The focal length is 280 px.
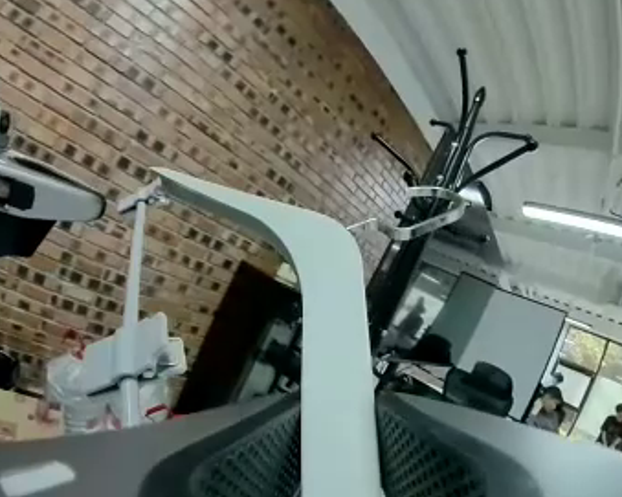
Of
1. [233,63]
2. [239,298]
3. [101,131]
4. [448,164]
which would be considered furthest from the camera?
[239,298]

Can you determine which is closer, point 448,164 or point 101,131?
point 448,164

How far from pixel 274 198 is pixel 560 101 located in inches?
74.90

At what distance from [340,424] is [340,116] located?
154.2cm

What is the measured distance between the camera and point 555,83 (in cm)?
118.6

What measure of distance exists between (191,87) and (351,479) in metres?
1.251

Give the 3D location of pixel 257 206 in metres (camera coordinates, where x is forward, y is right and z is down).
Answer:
(0.146, -0.028, -0.022)

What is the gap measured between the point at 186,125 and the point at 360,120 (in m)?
0.937

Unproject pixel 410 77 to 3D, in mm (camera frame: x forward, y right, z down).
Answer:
(1629, 637, -1156)

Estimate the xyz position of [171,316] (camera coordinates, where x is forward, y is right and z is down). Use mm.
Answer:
(1159, -619, 293)

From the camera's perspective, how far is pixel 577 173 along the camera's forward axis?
63.48 inches

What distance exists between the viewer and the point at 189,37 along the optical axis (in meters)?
0.916

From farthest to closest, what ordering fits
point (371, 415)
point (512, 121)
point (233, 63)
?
point (512, 121) → point (233, 63) → point (371, 415)

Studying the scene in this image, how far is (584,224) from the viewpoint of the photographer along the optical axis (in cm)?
149.4

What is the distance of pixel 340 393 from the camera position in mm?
91

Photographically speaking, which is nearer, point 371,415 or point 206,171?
point 371,415

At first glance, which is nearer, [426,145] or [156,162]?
[156,162]

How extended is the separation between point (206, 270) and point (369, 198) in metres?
1.039

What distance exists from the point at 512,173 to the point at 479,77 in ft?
3.534

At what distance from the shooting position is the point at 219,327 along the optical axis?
4.199 ft

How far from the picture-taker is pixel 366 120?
151.6 centimetres

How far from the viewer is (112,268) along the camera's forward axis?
970mm

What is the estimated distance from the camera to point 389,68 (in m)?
1.513
